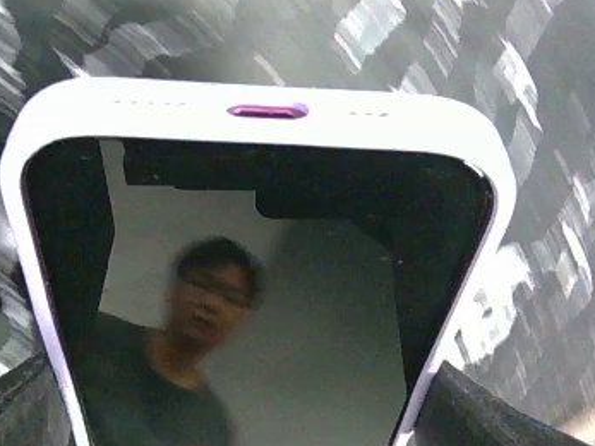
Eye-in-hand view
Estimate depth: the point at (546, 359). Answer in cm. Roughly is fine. 29
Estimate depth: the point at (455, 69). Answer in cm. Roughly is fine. 18
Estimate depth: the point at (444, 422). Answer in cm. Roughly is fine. 12
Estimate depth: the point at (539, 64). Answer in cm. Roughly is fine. 19
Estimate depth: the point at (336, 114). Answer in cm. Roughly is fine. 9
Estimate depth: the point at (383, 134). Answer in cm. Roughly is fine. 9
